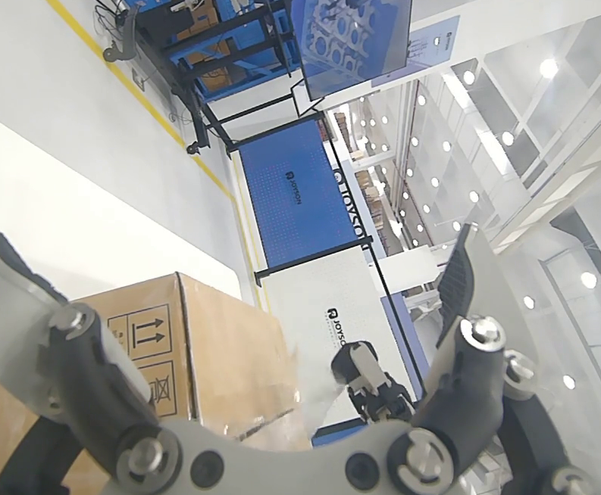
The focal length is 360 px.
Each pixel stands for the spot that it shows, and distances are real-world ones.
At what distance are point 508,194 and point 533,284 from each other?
165.0cm

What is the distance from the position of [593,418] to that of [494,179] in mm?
3890

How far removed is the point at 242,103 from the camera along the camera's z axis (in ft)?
11.039

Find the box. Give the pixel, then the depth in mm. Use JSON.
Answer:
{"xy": [217, 338], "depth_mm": 287}

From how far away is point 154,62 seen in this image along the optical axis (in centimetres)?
223.6

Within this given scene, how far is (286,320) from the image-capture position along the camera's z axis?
10.729 feet

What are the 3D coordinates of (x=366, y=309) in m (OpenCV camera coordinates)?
(0.560, 0.523, 3.171)

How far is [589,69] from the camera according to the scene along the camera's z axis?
4.019 meters

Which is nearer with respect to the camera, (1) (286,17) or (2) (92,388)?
(2) (92,388)

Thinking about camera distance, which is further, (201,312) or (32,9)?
(32,9)

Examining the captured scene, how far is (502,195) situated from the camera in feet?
17.891

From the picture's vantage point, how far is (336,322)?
3184 millimetres

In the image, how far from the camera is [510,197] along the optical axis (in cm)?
536.1

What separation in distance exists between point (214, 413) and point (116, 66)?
2.262 m

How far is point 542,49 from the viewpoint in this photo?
13.878ft

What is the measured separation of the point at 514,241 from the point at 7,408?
6.808 meters

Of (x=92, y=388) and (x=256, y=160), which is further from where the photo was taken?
(x=256, y=160)

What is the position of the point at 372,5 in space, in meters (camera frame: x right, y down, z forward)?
(0.457, -1.517, 2.140)
